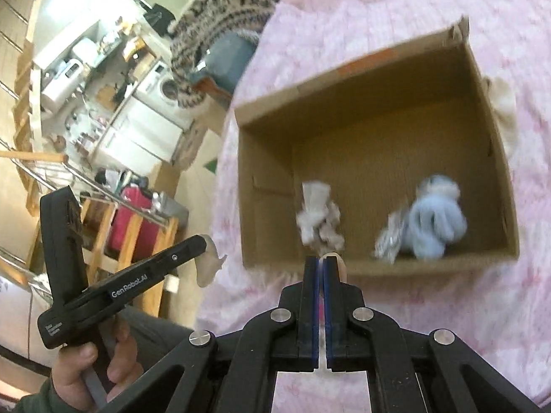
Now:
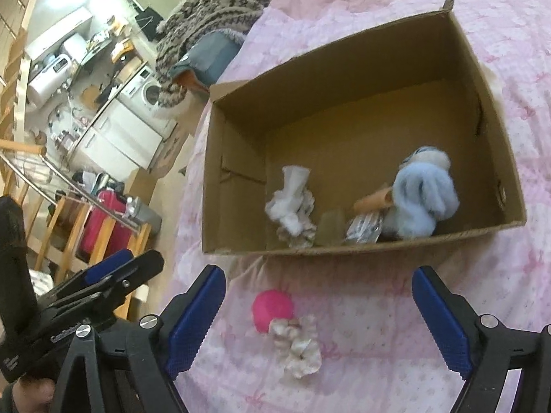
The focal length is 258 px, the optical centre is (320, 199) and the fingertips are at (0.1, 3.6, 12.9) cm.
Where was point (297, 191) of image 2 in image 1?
[322, 206]
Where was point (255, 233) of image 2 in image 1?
[288, 243]
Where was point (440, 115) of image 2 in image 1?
[454, 135]
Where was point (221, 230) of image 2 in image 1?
[257, 246]
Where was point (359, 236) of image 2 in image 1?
[381, 254]
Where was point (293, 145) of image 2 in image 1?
[318, 159]
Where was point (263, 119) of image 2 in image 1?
[288, 135]
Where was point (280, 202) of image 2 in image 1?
[308, 214]
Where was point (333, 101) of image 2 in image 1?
[354, 118]
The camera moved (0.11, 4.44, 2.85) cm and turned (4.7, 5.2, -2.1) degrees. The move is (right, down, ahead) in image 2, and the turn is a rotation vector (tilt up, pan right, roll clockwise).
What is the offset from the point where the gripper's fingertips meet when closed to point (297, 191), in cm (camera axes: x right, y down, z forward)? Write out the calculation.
Same point in image 1: (322, 206)
Lens distortion: small
Without the rotation = (322, 206) rotated by (-4.7, -5.2, 2.1) degrees = (298, 227)
Disparity in y = 227 − 191 = 36 px
Pixels from centre = 227 − 199 = 28 px
Depth = (focal length × move down − pixels from centre × move ahead) / disparity = (258 × 4.44 − 28 × 2.85) / 36 = (1145.52 − 79.8) / 36 = 1065.72 / 36 = 29.6 cm
Right of the camera = (x − centre x) × depth / focal length = (297 − 320) × 29.6 / 258 = -2.6 cm
Down from the camera = (y − centre y) × depth / focal length = (191 − 199) × 29.6 / 258 = -0.9 cm
Offset = (right, down, depth) − fingertips = (-2.6, -0.9, 29.6) − (0.1, 3.6, 12.9) = (-2.7, -4.5, 16.7) cm
If I closed now, would that point be between the fingertips? no
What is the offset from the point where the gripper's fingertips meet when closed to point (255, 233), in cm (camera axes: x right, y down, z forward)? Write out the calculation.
Same point in image 1: (288, 243)
Lens distortion: small
Without the rotation = (288, 243) rotated by (-4.7, -5.2, 2.1) degrees = (261, 264)
Disparity in y = 264 − 233 = 31 px
Pixels from centre = 264 − 199 = 65 px
Depth = (focal length × move down − pixels from centre × move ahead) / disparity = (258 × 4.44 − 65 × 2.85) / 31 = (1145.52 − 185.25) / 31 = 960.27 / 31 = 31.0 cm
Right of the camera ≈ -8.0 cm
Down from the camera ≈ 4.2 cm
Offset = (right, down, depth) − fingertips = (-8.0, 4.2, 31.0) − (0.1, 3.6, 12.9) = (-8.1, 0.6, 18.1) cm
If I closed now, would that point be between the fingertips? no
